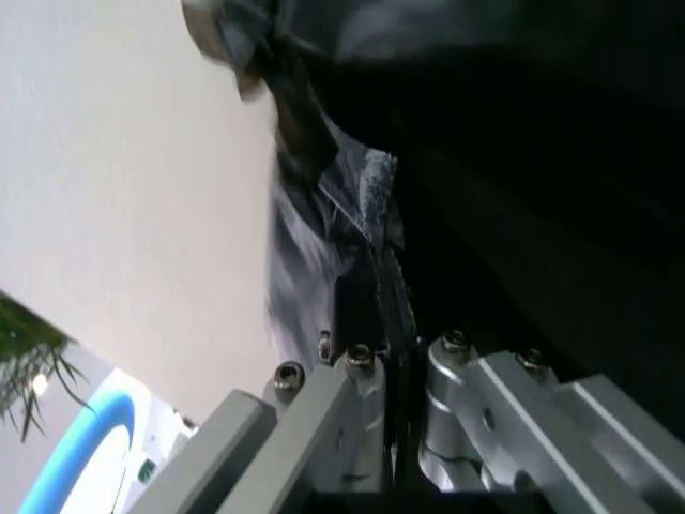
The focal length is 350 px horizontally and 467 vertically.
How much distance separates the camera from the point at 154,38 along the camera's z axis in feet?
0.81

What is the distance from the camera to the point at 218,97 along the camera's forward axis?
0.26 meters

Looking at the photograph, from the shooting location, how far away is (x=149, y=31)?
0.25 metres

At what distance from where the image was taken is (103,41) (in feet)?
0.87

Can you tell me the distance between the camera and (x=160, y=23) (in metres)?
0.24

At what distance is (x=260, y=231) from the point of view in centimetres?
31.1

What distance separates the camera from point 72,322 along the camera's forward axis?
57.3 centimetres

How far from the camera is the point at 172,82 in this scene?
263mm
